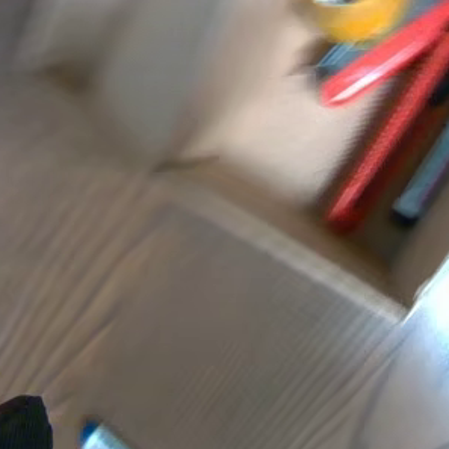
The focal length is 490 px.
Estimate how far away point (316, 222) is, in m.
0.316
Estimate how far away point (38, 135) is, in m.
0.337
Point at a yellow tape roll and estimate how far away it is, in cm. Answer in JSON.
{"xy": [356, 21], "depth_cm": 26.3}
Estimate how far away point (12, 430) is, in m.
0.088
